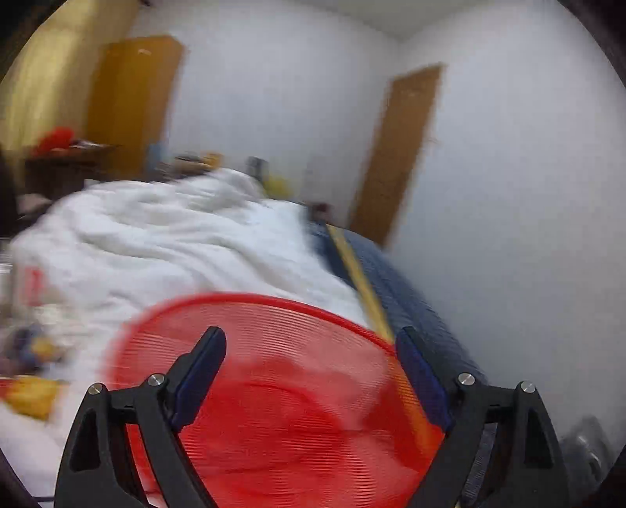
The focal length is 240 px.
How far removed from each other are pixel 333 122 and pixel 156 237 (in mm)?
2385

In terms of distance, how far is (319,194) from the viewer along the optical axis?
8.754 feet

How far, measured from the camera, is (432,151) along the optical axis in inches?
58.01

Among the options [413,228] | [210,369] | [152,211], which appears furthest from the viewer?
[413,228]

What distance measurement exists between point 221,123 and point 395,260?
2.167 metres

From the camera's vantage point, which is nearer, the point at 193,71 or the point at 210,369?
the point at 210,369

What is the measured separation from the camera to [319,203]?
2728 millimetres

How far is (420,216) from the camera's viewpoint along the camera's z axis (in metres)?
1.570

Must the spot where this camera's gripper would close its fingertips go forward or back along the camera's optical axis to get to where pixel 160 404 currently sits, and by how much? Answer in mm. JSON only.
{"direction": "back", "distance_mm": 72}

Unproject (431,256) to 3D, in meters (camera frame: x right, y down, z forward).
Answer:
(0.783, -0.043, 1.430)

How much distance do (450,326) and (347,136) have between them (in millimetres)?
2160

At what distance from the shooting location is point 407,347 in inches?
3.85

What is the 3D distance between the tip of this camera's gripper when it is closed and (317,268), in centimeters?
61.4

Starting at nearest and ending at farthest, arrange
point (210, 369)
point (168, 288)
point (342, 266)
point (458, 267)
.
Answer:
point (210, 369) < point (168, 288) < point (342, 266) < point (458, 267)

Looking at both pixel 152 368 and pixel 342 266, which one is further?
pixel 342 266

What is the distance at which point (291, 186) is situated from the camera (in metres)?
2.590

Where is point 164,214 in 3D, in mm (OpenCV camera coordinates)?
(-467, -153, 650)

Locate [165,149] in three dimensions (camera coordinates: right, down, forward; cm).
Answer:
(-162.6, -126.5, 210.2)

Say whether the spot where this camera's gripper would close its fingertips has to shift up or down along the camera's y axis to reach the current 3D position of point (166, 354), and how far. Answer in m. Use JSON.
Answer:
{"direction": "down", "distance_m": 0.054}

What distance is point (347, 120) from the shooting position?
2282mm

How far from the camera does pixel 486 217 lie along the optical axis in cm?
101.8

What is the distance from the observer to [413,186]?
1.679 m

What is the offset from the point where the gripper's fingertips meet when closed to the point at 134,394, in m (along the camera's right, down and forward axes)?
(-0.063, 0.010, -0.072)

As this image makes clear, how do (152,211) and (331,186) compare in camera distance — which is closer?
(152,211)

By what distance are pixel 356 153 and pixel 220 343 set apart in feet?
9.068

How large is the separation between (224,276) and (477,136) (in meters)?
1.553

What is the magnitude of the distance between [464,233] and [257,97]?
2.269 m
